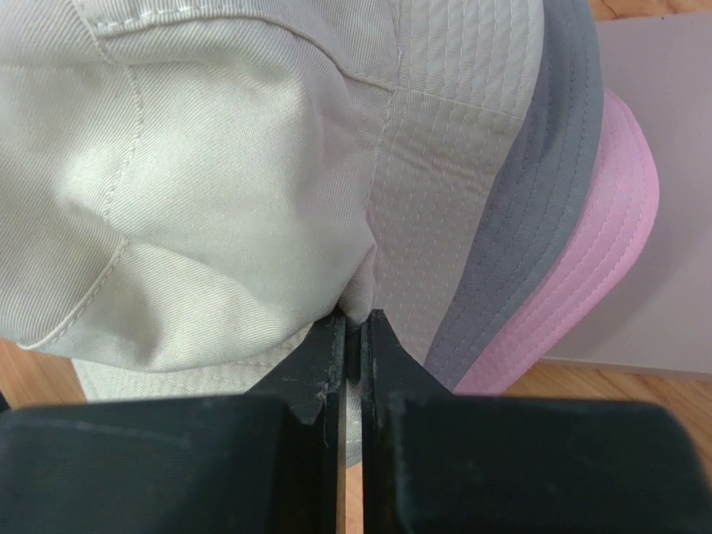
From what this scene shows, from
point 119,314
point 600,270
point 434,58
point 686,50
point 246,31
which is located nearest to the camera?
point 246,31

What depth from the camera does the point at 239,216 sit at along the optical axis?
4.44 inches

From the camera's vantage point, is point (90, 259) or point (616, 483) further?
point (90, 259)

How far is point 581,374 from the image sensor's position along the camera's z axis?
0.296m

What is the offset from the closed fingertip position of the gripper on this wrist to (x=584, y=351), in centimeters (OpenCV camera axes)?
(13.6, 3.4, 13.4)

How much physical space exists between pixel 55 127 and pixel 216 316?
6.0 centimetres

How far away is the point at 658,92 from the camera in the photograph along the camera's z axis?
1.002ft

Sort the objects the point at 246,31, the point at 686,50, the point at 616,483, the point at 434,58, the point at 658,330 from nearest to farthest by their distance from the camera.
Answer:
the point at 616,483 → the point at 246,31 → the point at 434,58 → the point at 658,330 → the point at 686,50

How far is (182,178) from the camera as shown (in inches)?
4.35

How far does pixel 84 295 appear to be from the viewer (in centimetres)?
12.3

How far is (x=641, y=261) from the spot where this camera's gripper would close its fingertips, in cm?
21.9

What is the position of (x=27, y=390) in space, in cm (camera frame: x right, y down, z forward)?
(-29.2, 11.0, 42.4)

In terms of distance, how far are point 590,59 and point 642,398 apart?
0.202 meters

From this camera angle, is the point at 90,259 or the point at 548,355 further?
the point at 548,355

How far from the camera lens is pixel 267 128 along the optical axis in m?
0.110

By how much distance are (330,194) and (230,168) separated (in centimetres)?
2.6

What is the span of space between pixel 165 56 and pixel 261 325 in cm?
6.7

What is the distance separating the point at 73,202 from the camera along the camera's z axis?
0.119 meters

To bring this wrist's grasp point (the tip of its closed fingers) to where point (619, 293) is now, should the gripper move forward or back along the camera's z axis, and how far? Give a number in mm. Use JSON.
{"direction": "forward", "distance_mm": 134}

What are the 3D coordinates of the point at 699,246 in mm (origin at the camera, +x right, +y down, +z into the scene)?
(202, -12, 277)

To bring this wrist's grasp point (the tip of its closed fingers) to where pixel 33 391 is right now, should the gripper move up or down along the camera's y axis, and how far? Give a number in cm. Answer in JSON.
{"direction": "down", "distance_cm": 9.4}

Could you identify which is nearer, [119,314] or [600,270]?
[119,314]

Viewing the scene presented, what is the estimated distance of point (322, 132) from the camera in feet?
0.391

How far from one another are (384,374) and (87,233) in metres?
0.085

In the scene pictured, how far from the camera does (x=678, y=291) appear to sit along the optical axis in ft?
0.900

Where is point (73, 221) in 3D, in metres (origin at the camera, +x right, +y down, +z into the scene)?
(-0.072, -0.012, 0.121)
